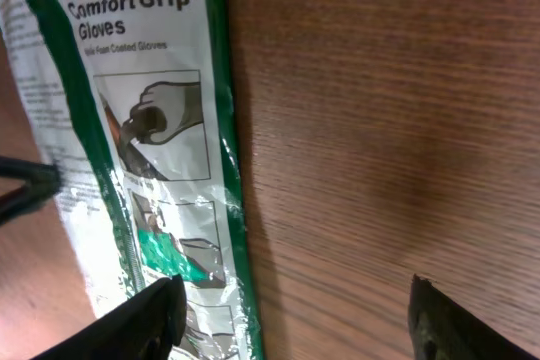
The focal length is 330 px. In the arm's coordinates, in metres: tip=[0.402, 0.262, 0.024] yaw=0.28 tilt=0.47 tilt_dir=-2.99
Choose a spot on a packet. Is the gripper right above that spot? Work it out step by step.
Packet: pixel (118, 61)
Going straight down, the gripper lands at: (327, 246)
Offset right in the picture ~ -0.077 m
Offset up in the picture ~ 0.064 m
Picture right, in the arm's axes = (cos(yaw), sin(yaw)) = (cos(0.28), sin(0.28)) = (0.961, 0.276)
Picture up, in the arm's axes = (-sin(yaw), cos(yaw)) = (-0.276, 0.961)
Move = offset right * picture right + offset up * picture up = -0.077 * (0.961, 0.276) + 0.064 * (-0.276, 0.961) = (-0.092, 0.040) m
Target = tip + move = (0.402, 0.262) + (-0.092, 0.040) = (0.310, 0.302) m
Distance to move = sqrt((-0.092)**2 + 0.040**2) = 0.100 m
Lined up (within 0.02 m)? 0.100 >= 0.02, so no
